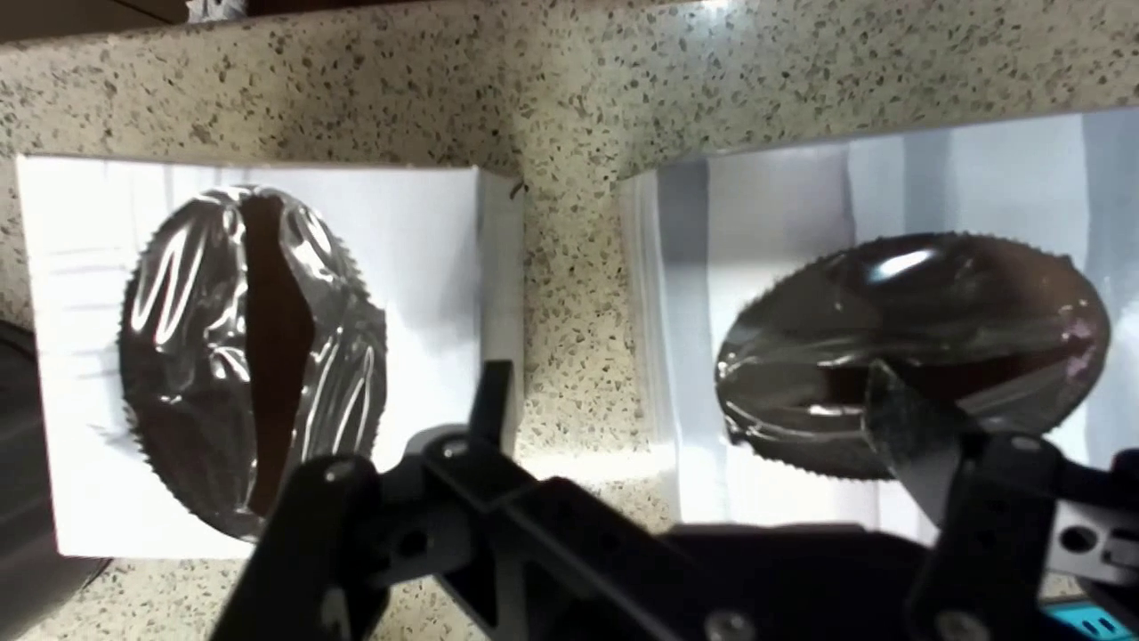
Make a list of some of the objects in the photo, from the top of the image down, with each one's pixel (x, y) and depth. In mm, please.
- white tissue box: [706, 238], 162 mm
- white tissue box: [440, 251], 160 mm
- black cylindrical object: [35, 580], 270 mm

